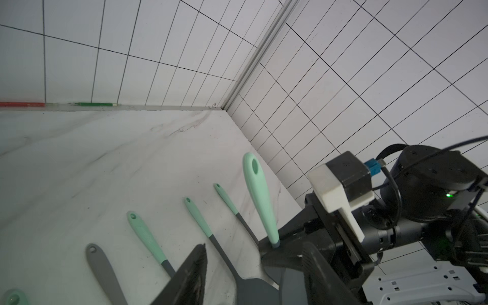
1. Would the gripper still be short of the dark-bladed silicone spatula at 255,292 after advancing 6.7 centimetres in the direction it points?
yes
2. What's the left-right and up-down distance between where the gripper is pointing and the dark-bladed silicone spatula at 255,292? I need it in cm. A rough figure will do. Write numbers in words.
right by one centimetre, then down by thirty-four centimetres
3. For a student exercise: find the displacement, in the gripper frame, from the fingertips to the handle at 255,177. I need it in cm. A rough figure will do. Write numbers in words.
right by zero centimetres, then up by one centimetre, then forward by five centimetres
